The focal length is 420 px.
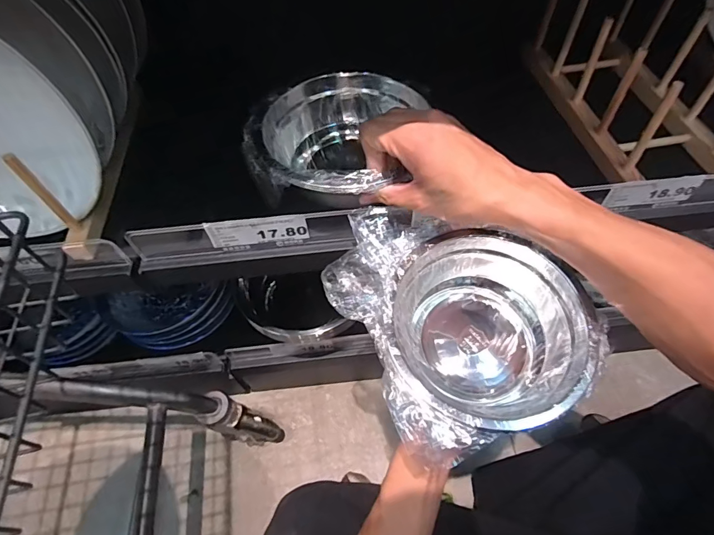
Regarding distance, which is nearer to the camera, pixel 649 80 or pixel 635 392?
pixel 649 80

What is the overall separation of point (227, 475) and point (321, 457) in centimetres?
15.1

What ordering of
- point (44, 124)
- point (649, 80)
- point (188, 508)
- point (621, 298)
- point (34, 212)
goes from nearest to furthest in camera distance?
1. point (621, 298)
2. point (44, 124)
3. point (34, 212)
4. point (649, 80)
5. point (188, 508)

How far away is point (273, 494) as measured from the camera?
25.22 inches

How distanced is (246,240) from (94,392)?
29.8cm

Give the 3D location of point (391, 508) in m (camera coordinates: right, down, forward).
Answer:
(0.032, 0.220, 0.371)

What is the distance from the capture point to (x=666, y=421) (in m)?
0.484

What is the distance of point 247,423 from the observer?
24.14 inches

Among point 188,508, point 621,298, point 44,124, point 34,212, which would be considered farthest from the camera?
point 188,508

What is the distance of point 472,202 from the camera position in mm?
317

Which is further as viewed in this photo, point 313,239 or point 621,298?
point 313,239

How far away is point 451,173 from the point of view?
0.315 metres

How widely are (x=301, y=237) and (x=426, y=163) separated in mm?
148

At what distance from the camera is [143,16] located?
1.624 feet

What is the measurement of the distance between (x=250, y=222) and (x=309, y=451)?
445 mm

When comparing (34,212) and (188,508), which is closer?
(34,212)

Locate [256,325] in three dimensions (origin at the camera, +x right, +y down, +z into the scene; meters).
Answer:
(-0.137, 0.080, 0.576)

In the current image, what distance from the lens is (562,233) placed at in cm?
29.7

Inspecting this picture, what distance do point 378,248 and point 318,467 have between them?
45.0 centimetres

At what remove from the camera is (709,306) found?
260mm

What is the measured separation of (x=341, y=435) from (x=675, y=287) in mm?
551

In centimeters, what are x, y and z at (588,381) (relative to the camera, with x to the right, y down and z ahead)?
(18.1, 8.9, 31.4)

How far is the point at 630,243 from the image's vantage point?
282 mm
